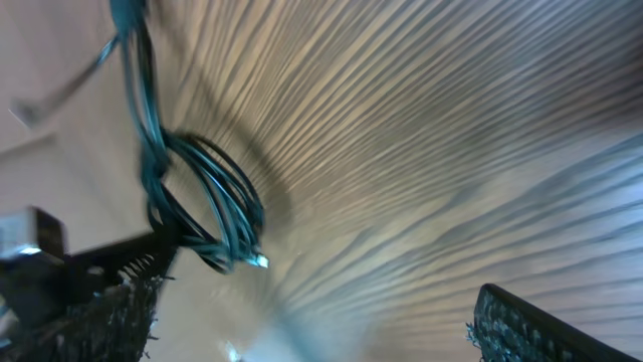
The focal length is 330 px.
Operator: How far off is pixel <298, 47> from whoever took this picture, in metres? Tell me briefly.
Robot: The estimated depth of pixel <298, 47> from the camera is 0.15 metres.
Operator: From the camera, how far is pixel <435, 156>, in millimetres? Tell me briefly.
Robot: The distance between the lens and pixel <435, 156> is 139 millimetres.
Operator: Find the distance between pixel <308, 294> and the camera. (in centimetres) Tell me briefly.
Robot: Pixel <308, 294> appears at a camera distance of 31 centimetres.
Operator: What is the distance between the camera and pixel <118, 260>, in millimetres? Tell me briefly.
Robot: The range from the camera to pixel <118, 260> is 246 millimetres.
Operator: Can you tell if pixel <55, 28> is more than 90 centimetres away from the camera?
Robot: No
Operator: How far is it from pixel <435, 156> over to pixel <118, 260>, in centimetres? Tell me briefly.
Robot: In the real scene, pixel <435, 156> and pixel <118, 260> are separated by 24 centimetres, point to point.
